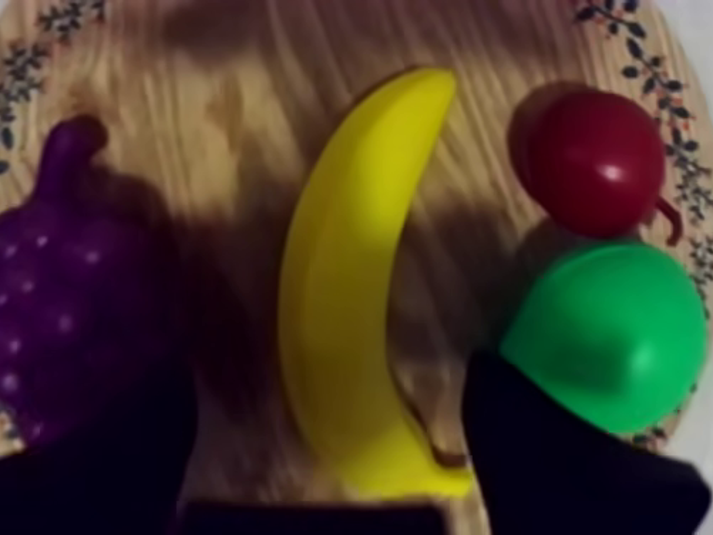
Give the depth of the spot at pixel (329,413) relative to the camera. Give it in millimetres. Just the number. 159
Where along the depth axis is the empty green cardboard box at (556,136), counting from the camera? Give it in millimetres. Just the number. not in view
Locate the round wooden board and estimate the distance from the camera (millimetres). (244,101), 166 millimetres
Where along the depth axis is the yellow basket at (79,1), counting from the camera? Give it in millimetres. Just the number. not in this picture
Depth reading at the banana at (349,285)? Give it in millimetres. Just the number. 149
